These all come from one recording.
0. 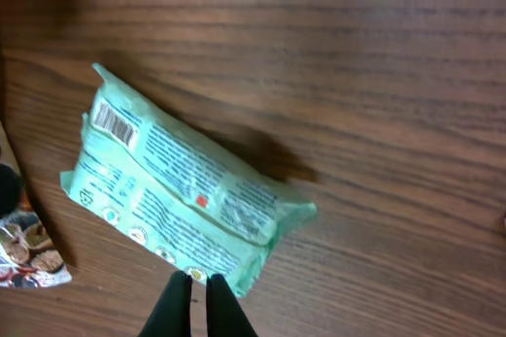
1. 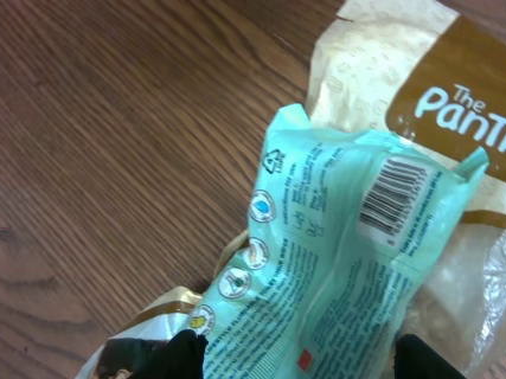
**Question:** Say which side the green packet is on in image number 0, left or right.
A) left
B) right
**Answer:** A)

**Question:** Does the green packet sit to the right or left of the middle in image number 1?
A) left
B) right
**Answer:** B)

